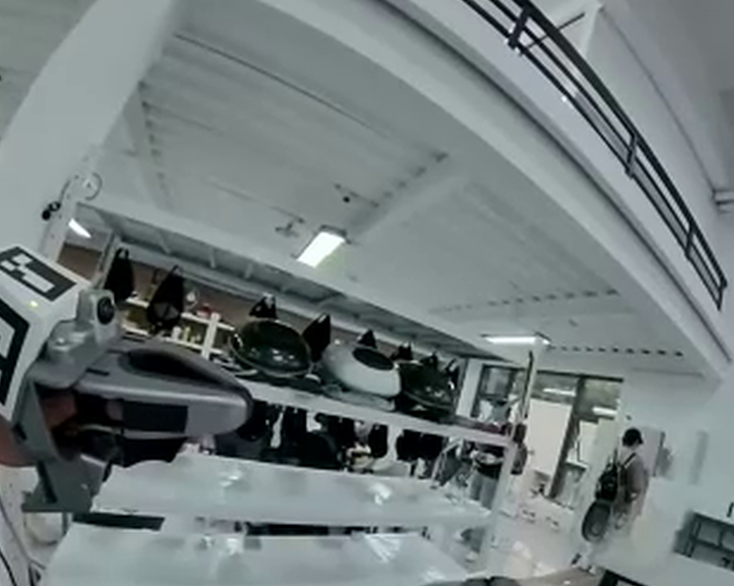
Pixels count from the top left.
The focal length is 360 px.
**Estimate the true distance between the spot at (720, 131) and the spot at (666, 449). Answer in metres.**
4.16

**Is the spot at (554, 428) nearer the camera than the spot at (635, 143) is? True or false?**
False.

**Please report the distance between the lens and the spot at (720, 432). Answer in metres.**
2.41

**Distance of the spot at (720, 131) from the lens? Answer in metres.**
3.14

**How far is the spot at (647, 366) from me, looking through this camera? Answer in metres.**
3.61

